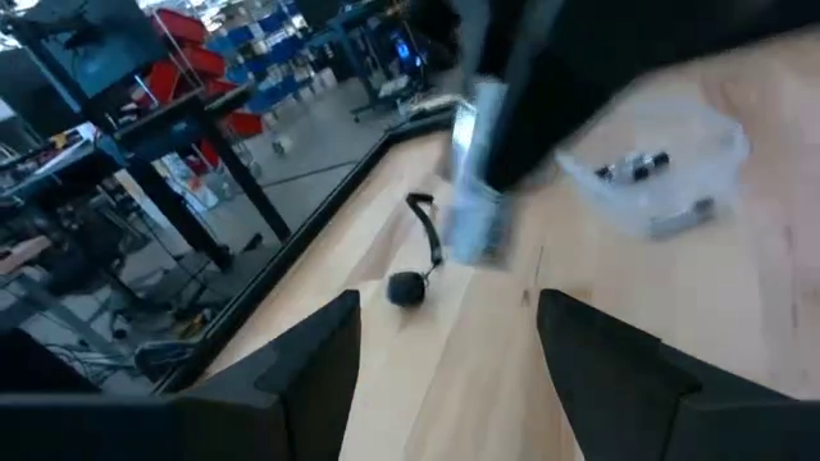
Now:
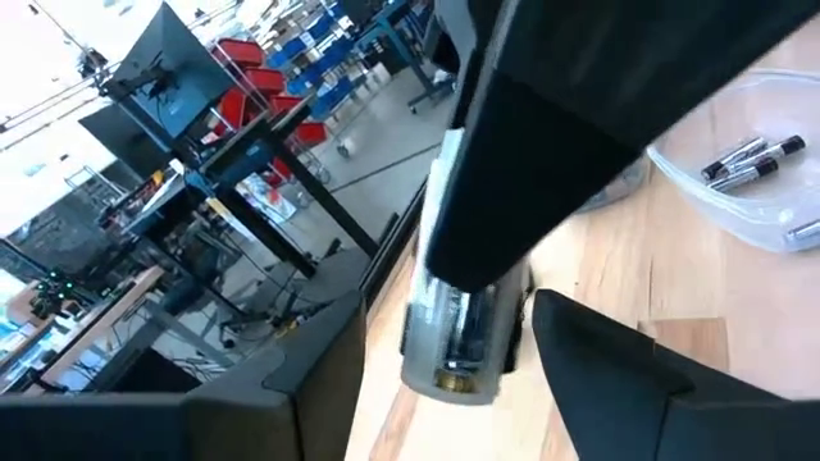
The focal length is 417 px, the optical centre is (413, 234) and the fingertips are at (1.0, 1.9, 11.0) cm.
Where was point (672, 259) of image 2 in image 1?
[558, 242]
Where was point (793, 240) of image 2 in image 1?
[653, 225]
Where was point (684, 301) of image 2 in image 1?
[563, 276]
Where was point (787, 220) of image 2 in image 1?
[651, 209]
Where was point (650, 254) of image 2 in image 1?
[542, 238]
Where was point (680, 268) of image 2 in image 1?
[561, 250]
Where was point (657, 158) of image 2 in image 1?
[565, 159]
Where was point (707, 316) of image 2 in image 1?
[580, 289]
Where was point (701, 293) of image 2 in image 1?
[577, 270]
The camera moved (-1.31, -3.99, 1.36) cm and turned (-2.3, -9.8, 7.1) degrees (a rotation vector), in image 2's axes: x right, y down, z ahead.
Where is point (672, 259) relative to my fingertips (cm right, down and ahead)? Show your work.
In image 1: (558, 242)
Lens distortion: small
Without the rotation = (558, 242) rotated by (2.3, 9.8, -7.1) degrees = (643, 201)
Disparity in y = 201 - 259 = -58 px
Pixels from centre = 201 - 234 = -33 px
Depth = (focal length * move down - pixels from centre * move ahead) / disparity = (417 * (-3.99) - (-33) * 1.36) / (-58) = (-1663.83 - (-44.88)) / (-58) = -1618.95 / (-58) = 27.9 cm
Right of the camera ≈ 17.5 cm
Down from the camera ≈ 1.7 cm
From the fingertips = (right, down, depth) - fingertips = (17.5, 1.7, 27.9) - (1.0, 1.9, 11.0) = (16.5, -0.2, 16.9) cm
Between the fingers? no
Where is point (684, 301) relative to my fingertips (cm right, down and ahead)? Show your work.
In image 1: (563, 276)
Lens distortion: small
Without the rotation = (563, 276) rotated by (2.3, 9.8, -7.1) degrees = (653, 237)
Disparity in y = 237 - 301 = -64 px
Pixels from centre = 237 - 234 = 3 px
Depth = (focal length * move down - pixels from centre * move ahead) / disparity = (417 * (-3.99) - 3 * 1.36) / (-64) = (-1663.83 - 4.08) / (-64) = -1667.91 / (-64) = 26.1 cm
Right of the camera ≈ 17.2 cm
Down from the camera ≈ 4.2 cm
From the fingertips = (right, down, depth) - fingertips = (17.2, 4.2, 26.1) - (1.0, 1.9, 11.0) = (16.2, 2.3, 15.1) cm
Between the fingers? no
